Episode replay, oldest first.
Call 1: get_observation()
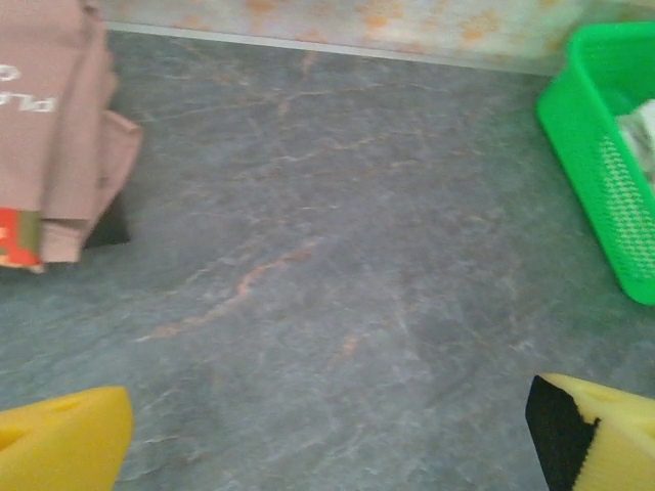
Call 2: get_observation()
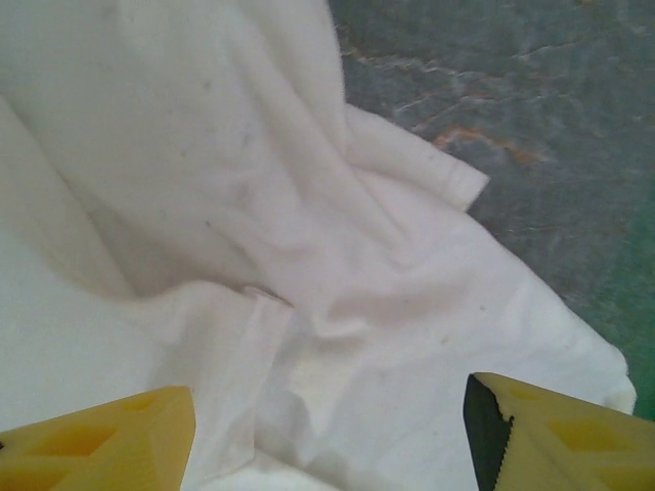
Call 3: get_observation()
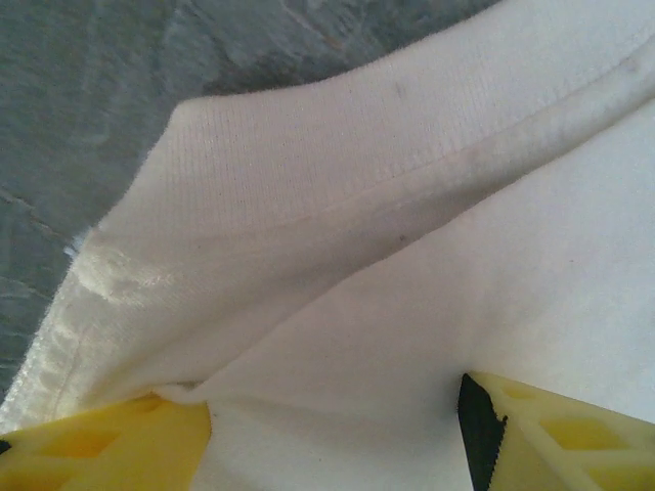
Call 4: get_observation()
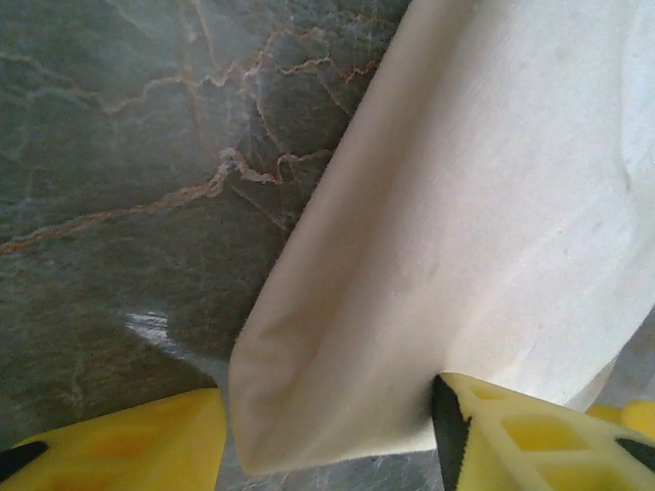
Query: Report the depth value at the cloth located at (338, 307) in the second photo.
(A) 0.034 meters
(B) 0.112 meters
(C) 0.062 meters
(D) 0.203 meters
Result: D
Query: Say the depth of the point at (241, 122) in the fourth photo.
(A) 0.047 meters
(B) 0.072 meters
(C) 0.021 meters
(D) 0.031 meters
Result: B
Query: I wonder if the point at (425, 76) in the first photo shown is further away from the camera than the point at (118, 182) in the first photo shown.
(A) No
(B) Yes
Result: B
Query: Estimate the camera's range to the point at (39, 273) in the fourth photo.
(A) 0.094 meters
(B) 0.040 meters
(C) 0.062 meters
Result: C
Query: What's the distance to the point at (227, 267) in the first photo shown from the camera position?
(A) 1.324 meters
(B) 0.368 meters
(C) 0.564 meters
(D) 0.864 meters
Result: B
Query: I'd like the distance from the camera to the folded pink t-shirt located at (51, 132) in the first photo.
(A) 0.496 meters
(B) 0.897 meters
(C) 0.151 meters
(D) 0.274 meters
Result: D
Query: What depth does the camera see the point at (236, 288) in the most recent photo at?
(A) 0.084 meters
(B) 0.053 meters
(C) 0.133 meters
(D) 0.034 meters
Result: A
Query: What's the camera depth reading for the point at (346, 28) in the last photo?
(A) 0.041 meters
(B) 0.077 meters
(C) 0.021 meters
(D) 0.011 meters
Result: B
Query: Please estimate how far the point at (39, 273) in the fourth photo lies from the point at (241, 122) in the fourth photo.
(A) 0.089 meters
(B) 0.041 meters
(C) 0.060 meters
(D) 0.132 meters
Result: B
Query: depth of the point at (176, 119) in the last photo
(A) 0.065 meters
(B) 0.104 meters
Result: A
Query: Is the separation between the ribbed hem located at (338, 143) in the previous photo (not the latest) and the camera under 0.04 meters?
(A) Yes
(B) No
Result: B
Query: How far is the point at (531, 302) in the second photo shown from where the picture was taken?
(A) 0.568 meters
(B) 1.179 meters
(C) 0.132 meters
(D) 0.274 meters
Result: D
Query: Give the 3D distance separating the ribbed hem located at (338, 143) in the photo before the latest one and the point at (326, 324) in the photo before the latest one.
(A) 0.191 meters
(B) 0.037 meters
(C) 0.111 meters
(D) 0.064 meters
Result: B
